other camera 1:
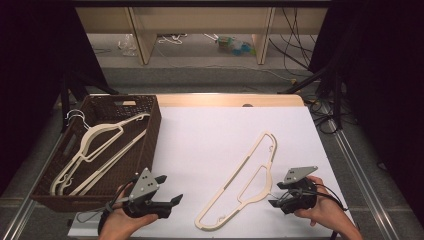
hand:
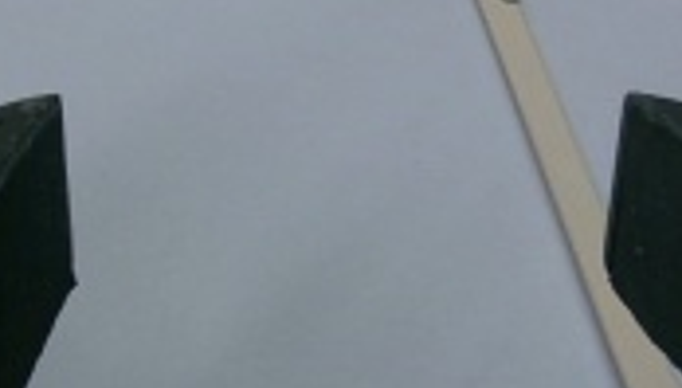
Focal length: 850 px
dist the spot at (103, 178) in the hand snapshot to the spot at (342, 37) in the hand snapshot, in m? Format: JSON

{"value_m": 0.085}

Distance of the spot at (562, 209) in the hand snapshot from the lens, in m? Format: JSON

{"value_m": 0.234}

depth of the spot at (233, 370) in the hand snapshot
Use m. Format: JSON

{"value_m": 0.209}

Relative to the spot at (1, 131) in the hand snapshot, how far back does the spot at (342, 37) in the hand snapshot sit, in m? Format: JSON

{"value_m": 0.172}

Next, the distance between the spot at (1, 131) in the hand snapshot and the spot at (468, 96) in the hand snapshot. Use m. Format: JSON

{"value_m": 0.181}

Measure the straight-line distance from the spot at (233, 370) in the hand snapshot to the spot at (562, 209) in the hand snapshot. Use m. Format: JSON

{"value_m": 0.096}

